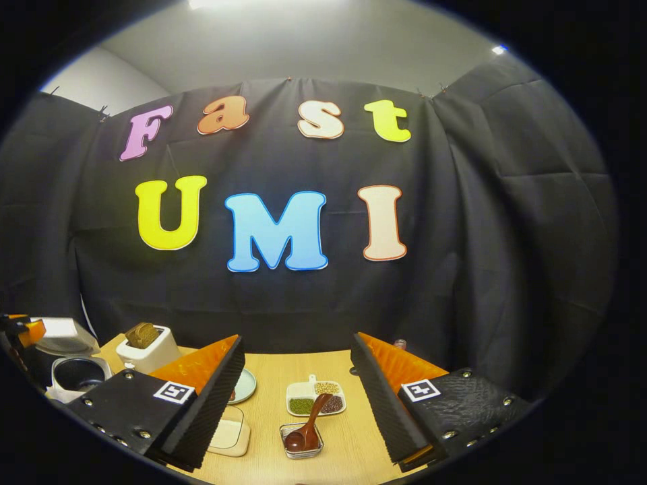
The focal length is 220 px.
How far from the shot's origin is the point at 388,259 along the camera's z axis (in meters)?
0.787

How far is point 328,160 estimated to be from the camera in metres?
0.773

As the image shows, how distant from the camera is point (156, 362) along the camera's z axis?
38.8 cm

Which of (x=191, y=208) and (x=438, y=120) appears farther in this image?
(x=438, y=120)

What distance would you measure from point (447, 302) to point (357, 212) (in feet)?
1.799

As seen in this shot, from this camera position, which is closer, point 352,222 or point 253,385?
point 253,385

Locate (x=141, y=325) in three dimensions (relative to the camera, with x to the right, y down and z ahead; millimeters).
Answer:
(-536, 286, 430)

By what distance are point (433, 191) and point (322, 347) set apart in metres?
0.836

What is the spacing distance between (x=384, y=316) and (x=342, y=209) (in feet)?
1.620

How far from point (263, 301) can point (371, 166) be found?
0.712 m

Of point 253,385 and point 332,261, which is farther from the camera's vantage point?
point 332,261

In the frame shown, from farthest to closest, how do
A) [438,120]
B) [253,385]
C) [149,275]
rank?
[438,120] > [149,275] > [253,385]

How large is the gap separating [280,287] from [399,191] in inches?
24.26

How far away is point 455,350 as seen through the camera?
65.2cm

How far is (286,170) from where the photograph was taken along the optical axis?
741mm

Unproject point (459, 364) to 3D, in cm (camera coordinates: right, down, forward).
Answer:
(56.3, 53.2, 59.5)

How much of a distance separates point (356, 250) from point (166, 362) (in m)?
0.787

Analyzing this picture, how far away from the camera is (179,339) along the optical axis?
65.2 centimetres

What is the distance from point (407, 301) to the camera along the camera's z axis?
805 millimetres

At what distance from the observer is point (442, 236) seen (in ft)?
2.555

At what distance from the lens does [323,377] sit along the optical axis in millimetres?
563

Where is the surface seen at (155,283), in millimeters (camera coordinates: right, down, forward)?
(-639, 178, 636)

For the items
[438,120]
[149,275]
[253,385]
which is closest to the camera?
[253,385]
